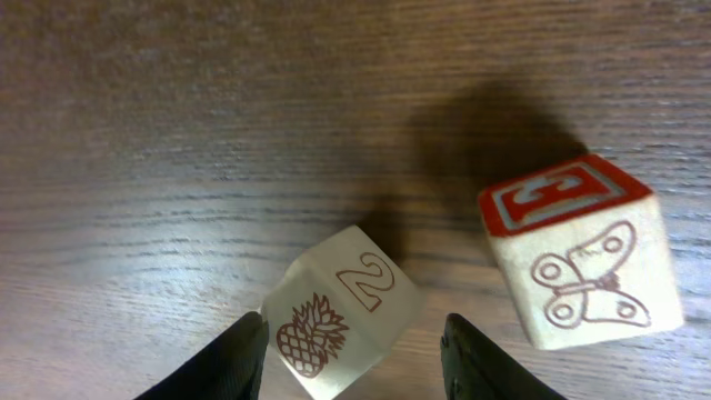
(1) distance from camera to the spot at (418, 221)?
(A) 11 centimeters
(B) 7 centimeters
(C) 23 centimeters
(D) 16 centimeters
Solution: (A)
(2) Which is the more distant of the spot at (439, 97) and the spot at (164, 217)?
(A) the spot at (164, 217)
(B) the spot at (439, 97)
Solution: (A)
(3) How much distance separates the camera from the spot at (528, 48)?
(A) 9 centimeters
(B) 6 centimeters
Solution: (A)
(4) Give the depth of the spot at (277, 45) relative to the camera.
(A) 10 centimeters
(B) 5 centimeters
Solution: (A)
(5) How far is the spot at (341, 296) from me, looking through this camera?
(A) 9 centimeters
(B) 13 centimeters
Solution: (A)
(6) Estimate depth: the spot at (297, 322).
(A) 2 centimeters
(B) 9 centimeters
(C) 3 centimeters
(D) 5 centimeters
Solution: (B)
